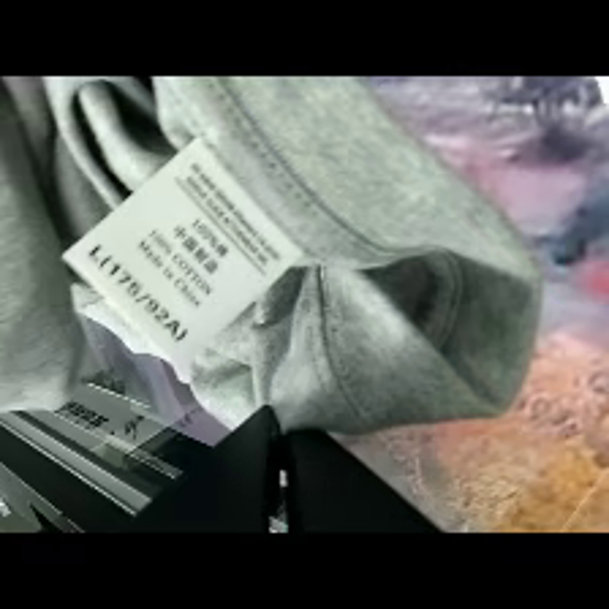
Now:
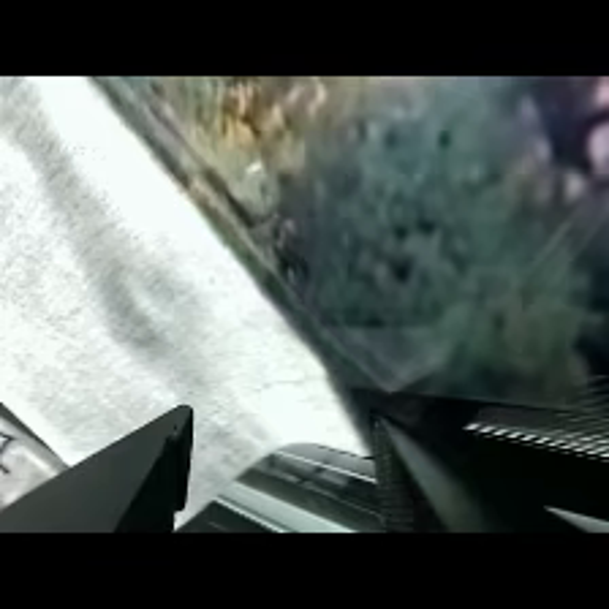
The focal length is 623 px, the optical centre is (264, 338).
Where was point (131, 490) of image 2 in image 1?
on the gripper
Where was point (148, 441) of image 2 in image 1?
on the gripper
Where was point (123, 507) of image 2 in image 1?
on the gripper
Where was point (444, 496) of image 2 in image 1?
on the gripper
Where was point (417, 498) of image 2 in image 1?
on the gripper
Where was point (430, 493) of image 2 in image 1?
on the gripper
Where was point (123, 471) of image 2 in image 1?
on the gripper
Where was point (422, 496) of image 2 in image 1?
on the gripper
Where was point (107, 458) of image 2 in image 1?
on the gripper
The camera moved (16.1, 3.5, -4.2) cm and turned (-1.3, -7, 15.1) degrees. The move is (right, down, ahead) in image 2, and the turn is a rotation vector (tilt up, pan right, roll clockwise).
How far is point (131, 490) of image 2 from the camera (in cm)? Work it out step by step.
In image 1: it moves with the camera, so can't triangulate
Depth: about 11.7 cm
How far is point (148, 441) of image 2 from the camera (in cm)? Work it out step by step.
In image 1: it moves with the camera, so can't triangulate
Depth: about 13.6 cm
